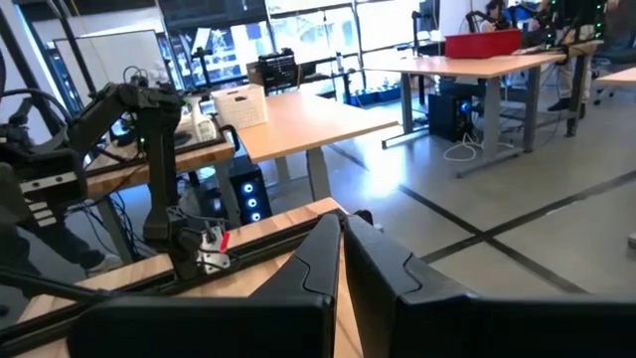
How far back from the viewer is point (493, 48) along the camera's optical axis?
2619 millimetres

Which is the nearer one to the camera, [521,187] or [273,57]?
[521,187]

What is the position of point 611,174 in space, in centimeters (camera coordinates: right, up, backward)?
(212.2, 1.3, -229.6)

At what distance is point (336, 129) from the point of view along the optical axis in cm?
161.0

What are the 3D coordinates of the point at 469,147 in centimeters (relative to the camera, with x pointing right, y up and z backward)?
(148.8, 27.9, -312.7)

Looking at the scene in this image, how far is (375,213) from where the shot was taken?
2400 millimetres

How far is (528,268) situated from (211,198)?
2090 millimetres

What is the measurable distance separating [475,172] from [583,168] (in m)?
0.752

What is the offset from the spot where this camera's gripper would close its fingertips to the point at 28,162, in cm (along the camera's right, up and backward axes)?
(-31.7, 3.3, -23.1)

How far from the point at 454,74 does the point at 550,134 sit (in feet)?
4.704

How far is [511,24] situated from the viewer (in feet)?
9.832

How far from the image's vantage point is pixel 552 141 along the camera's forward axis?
295.4 cm

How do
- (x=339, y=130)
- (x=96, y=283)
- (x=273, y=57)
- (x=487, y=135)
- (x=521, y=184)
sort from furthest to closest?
(x=273, y=57)
(x=487, y=135)
(x=521, y=184)
(x=339, y=130)
(x=96, y=283)

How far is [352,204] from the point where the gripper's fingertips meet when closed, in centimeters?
247.9

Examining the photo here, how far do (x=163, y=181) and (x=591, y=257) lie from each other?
80.20 inches

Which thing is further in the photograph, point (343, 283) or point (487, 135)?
point (487, 135)

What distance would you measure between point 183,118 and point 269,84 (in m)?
2.057

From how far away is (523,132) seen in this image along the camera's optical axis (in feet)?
9.977

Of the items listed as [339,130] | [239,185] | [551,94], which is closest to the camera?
[339,130]

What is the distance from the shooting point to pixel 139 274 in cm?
74.4

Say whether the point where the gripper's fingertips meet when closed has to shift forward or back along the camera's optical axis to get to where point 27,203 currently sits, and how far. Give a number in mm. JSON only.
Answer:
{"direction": "forward", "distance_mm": 215}

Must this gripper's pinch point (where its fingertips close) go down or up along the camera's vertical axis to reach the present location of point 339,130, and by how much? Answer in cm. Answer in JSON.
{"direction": "up", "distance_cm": 24.2}

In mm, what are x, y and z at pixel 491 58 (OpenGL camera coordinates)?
(1442, 973, -2640)

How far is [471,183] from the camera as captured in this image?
2.531 metres

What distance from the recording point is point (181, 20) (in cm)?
449.8

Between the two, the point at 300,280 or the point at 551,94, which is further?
the point at 551,94

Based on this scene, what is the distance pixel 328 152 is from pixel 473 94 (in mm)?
1603
